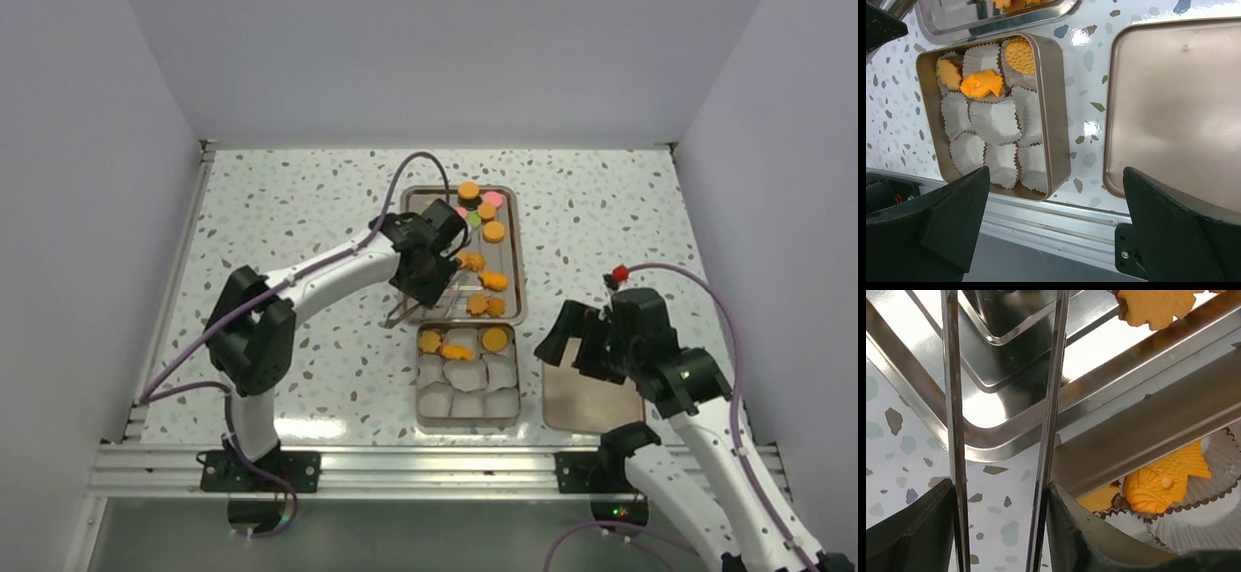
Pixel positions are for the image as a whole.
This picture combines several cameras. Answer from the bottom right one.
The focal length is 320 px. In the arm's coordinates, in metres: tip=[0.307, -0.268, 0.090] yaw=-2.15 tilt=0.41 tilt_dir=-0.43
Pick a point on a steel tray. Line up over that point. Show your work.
Steel tray: at (997, 373)
Spot straight below the gripper: (1011, 423)
Offset right in the image ≈ -0.010 m
Offset up in the image ≈ 0.033 m
Image right, in the arm's axes = (cos(yaw), sin(yaw)) = (cos(-2.15), sin(-2.15)) = (-0.547, -0.837)
Image up, in the arm's axes = (-sin(yaw), cos(yaw)) = (0.837, -0.547)
Move = offset right * image right + offset up * image up = -0.010 * (-0.547, -0.837) + 0.033 * (0.837, -0.547) = (0.033, -0.010) m
New position = tip + move = (0.307, -0.268) + (0.033, -0.010) = (0.340, -0.278) m
Distance to move = sqrt(0.033^2 + (-0.010)^2) = 0.034 m
Lined up before the move (within 0.02 m)? 0.034 >= 0.02, so no
